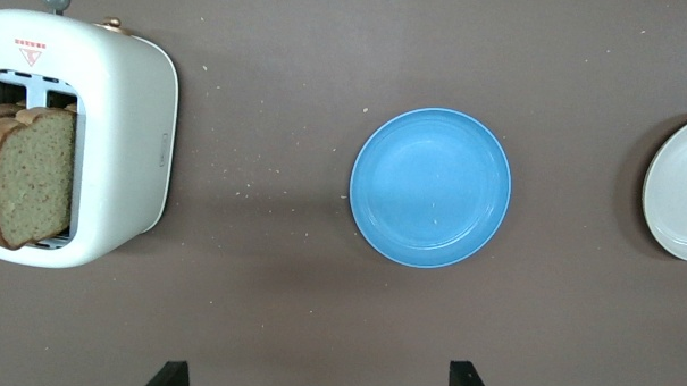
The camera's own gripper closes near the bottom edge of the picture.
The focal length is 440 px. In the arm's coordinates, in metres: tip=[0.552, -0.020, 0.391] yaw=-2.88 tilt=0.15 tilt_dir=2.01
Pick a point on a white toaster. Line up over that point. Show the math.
White toaster: at (43, 59)
Going straight down, the gripper lands at: (331, 177)
Offset right in the picture ≈ -0.232 m
Offset up in the picture ≈ 0.134 m
Picture right, in the arm's axes = (cos(yaw), sin(yaw)) = (cos(-2.88), sin(-2.88)) = (-0.966, -0.259)
Picture up, in the arm's axes = (-sin(yaw), cos(yaw)) = (0.259, -0.966)
Move = offset right * picture right + offset up * picture up = -0.232 * (-0.966, -0.259) + 0.134 * (0.259, -0.966) = (0.259, -0.069) m
Target = tip + move = (0.552, -0.020) + (0.259, -0.069) = (0.811, -0.089) m
Length of the move = sqrt(0.259^2 + (-0.069)^2) = 0.268 m
Lined up to begin with (within 0.02 m)? 0.268 >= 0.02, so no
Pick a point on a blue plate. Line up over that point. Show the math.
Blue plate: at (429, 181)
Going straight down, the gripper lands at: (331, 177)
Offset right in the picture ≈ 0.122 m
Offset up in the picture ≈ -0.006 m
Picture right, in the arm's axes = (cos(yaw), sin(yaw)) = (cos(-2.88), sin(-2.88)) = (-0.966, -0.259)
Picture up, in the arm's axes = (-sin(yaw), cos(yaw)) = (0.259, -0.966)
Move = offset right * picture right + offset up * picture up = 0.122 * (-0.966, -0.259) + (-0.006) * (0.259, -0.966) = (-0.119, -0.026) m
Target = tip + move = (0.552, -0.020) + (-0.119, -0.026) = (0.433, -0.046) m
Length of the move = sqrt((-0.119)^2 + (-0.026)^2) = 0.122 m
Lined up to begin with (within 0.02 m)? 0.122 >= 0.02, so no
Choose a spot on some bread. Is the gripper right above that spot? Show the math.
Bread: at (28, 148)
Going straight down, the gripper lands at: (331, 177)
Offset right in the picture ≈ -0.230 m
Offset up in the picture ≈ 0.066 m
Picture right, in the arm's axes = (cos(yaw), sin(yaw)) = (cos(-2.88), sin(-2.88)) = (-0.966, -0.259)
Picture up, in the arm's axes = (-sin(yaw), cos(yaw)) = (0.259, -0.966)
Move = offset right * picture right + offset up * picture up = -0.230 * (-0.966, -0.259) + 0.066 * (0.259, -0.966) = (0.239, -0.004) m
Target = tip + move = (0.552, -0.020) + (0.239, -0.004) = (0.791, -0.024) m
Length of the move = sqrt(0.239^2 + (-0.004)^2) = 0.239 m
Lined up (within 0.02 m)? 0.239 >= 0.02, so no
